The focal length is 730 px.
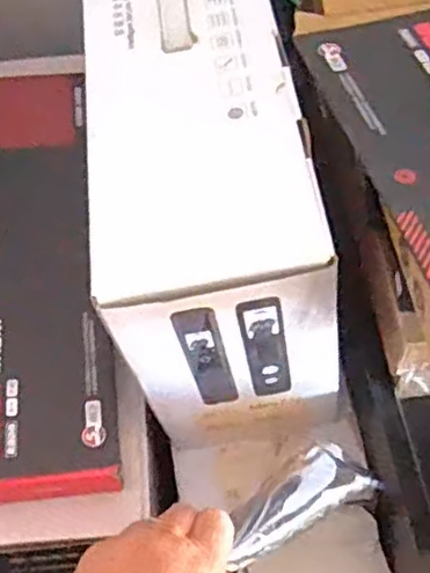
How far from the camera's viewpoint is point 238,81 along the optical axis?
1.454 ft

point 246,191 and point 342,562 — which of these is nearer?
point 246,191

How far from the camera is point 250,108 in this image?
430mm

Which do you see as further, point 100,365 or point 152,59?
point 100,365

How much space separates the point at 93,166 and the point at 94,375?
0.164 metres

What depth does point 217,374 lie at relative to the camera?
1.471 feet

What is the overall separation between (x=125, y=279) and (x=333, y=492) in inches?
7.52

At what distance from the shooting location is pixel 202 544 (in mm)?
388

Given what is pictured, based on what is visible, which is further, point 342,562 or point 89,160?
point 342,562

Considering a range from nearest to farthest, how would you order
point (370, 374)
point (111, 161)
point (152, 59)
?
1. point (111, 161)
2. point (152, 59)
3. point (370, 374)

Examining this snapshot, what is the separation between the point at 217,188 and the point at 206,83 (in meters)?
0.080

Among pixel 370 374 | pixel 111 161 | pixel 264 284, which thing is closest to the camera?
pixel 264 284

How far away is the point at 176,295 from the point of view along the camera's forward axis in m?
0.378

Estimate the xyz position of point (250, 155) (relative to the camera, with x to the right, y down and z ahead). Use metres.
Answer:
(0.020, -0.075, 0.414)

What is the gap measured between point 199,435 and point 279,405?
0.063m

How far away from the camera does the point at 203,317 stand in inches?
15.63

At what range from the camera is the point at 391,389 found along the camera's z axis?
50.8 centimetres

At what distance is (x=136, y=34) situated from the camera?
1.580ft

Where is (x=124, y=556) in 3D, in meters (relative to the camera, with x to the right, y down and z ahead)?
(-0.047, 0.140, 0.380)

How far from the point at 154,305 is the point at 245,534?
158 millimetres

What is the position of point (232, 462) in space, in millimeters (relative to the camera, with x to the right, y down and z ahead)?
(13, 131, 549)

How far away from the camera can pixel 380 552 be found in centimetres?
52.0

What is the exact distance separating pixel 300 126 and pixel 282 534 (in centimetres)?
24.0
